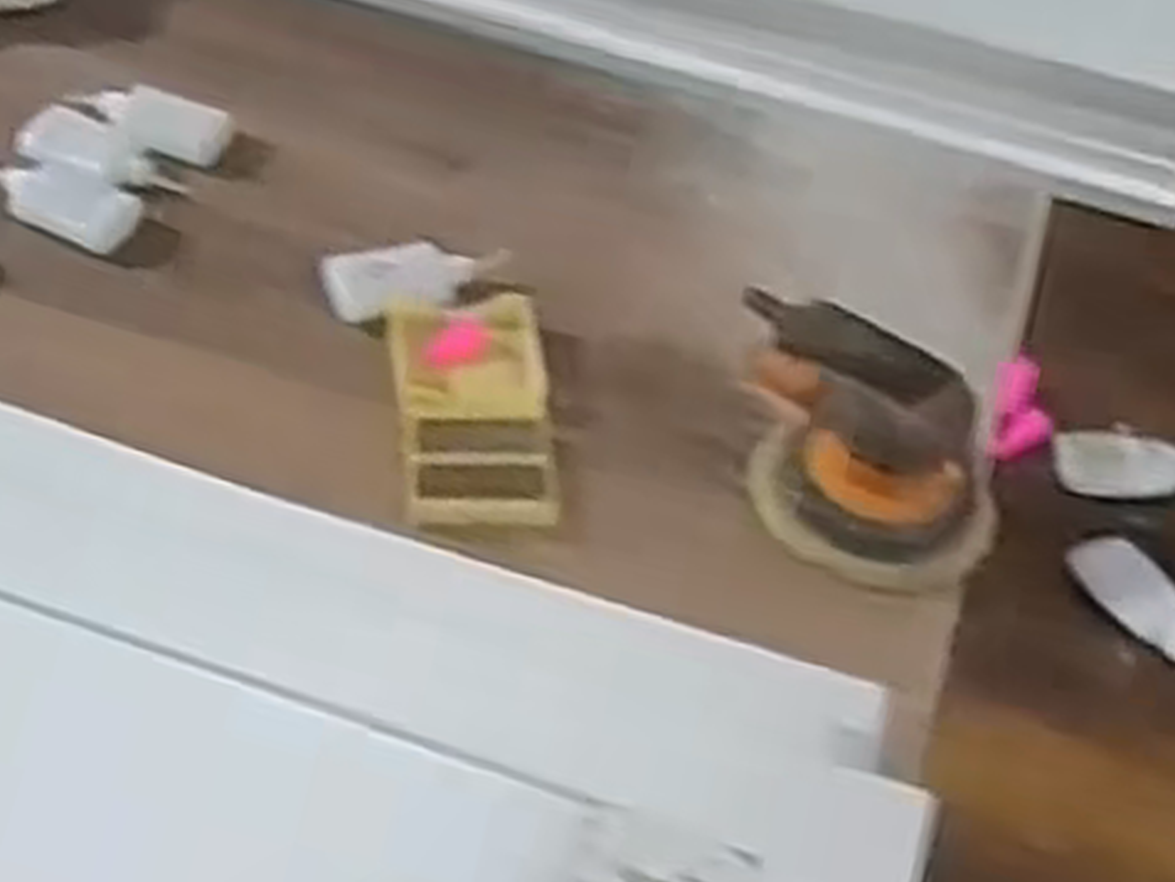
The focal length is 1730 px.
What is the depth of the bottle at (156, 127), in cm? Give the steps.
Edges: (77, 98), (228, 150)
Actual size ≈ 9.6 cm
Size in pixels = √((228 − 77)² + (150 − 98)²) = 160 px
Distance from the camera = focal length × actual size / size in pixels = 1730 × 9.6 / 160 = 103.8 cm
